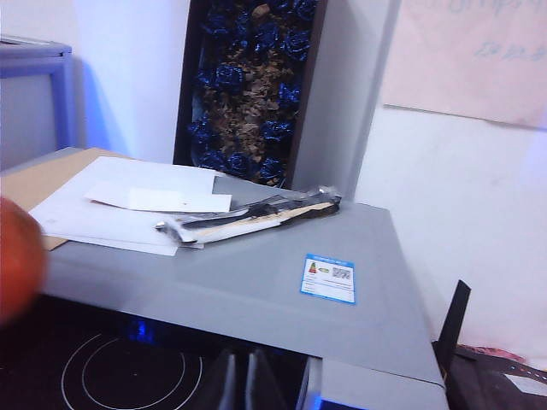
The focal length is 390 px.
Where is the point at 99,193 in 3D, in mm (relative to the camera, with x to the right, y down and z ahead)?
(-184, -10, 401)

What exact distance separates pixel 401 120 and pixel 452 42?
11.9 cm

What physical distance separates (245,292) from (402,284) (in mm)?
140

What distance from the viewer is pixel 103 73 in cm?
80.1

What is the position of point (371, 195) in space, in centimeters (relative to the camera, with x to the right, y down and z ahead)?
(15.0, -1.4, 62.6)

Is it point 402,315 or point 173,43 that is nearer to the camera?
point 402,315

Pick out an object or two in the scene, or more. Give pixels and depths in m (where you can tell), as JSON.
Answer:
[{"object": "blue card", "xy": [329, 277], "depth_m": 0.332}, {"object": "black cooktop", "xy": [129, 368]}, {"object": "wrapped packet", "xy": [249, 214], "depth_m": 0.399}]

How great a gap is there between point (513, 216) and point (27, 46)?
842 millimetres

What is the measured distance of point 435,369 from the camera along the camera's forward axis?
25.3 centimetres

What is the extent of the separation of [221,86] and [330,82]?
0.701 ft

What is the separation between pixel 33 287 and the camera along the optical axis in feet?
0.669

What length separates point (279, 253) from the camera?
0.355 meters

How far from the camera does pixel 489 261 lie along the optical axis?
63.3 cm

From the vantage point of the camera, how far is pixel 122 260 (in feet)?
1.012

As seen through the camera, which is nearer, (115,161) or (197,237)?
(197,237)

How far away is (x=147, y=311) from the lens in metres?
0.261

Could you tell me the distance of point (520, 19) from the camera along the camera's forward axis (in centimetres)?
50.5

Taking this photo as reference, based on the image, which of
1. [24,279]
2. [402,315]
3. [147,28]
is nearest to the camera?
[24,279]
